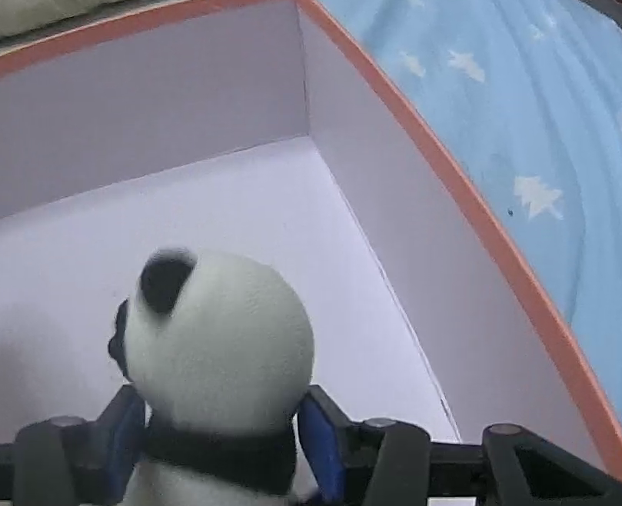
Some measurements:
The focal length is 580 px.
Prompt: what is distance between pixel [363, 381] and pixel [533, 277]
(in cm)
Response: It comes to 13 cm.

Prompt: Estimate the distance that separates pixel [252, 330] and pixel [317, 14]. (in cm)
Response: Best guess: 22 cm.

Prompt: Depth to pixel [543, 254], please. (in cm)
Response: Estimated at 32 cm.

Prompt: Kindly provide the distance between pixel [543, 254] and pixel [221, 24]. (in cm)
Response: It comes to 23 cm.

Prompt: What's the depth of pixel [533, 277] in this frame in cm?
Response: 16 cm, roughly.

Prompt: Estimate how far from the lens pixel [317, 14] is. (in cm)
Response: Pixel [317, 14] sits about 29 cm away.

